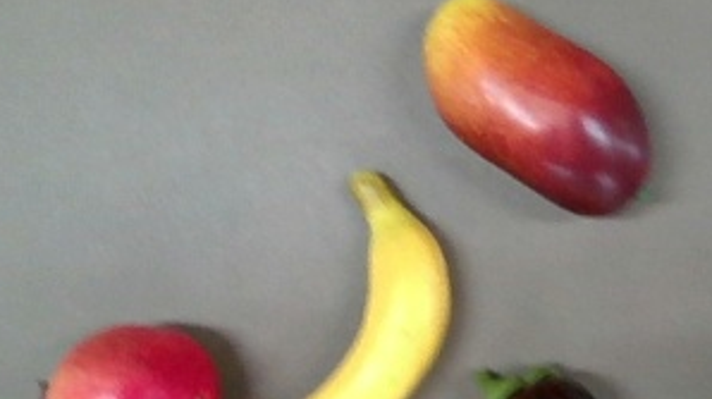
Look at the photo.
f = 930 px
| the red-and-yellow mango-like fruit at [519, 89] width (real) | 6.1 centimetres |
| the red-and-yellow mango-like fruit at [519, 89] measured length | 11.6 centimetres |
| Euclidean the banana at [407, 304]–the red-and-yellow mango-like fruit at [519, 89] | 11.1 centimetres |
